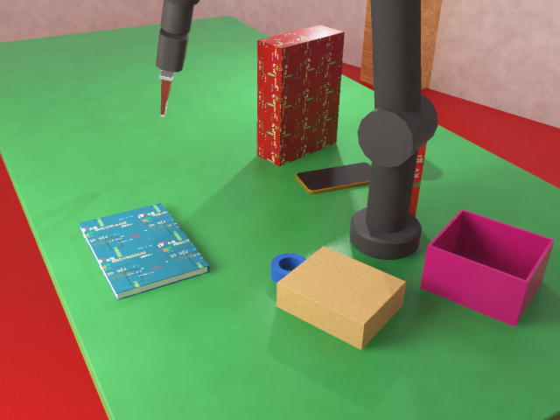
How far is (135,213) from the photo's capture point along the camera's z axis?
39.02 inches

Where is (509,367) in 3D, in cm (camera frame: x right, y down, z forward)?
(27.2, 18.7, 73.5)

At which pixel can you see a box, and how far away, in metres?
[298, 93], 1.125 metres

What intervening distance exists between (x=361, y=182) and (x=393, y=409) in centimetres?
50.3

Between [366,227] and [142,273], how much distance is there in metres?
0.332

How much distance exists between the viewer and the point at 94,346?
2.471ft

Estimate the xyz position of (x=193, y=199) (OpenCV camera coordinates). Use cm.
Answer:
(-14.7, -1.9, 105.9)

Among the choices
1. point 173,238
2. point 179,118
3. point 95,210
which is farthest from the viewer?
point 179,118

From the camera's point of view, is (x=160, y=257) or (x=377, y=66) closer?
(x=377, y=66)

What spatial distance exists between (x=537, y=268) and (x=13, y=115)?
1100mm

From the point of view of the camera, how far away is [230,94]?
148.8 centimetres

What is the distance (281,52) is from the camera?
1.056 meters

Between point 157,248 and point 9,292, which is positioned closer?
point 157,248

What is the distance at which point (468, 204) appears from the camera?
1062 millimetres

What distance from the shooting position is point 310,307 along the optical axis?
781mm

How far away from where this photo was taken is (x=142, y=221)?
0.972 meters

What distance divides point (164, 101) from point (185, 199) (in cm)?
17.1

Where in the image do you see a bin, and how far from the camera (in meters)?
(480,279), 0.798 meters

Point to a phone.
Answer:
[335,178]

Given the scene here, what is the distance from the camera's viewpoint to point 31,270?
199.4 cm
